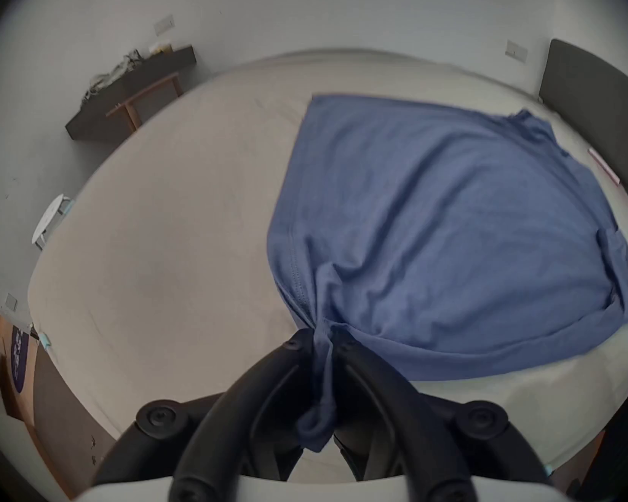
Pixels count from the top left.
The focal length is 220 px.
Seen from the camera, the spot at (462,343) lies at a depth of 12.2 cm.
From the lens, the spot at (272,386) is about 6.5 cm away.
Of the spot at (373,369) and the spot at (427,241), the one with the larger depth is the spot at (427,241).
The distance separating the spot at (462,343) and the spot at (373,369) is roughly 10.0 cm.
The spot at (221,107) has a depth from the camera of 43.5 cm.
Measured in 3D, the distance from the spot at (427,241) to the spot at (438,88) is 58.3 cm.
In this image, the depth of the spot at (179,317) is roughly 15.9 cm.
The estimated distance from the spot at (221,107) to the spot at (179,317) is 51.5 cm.
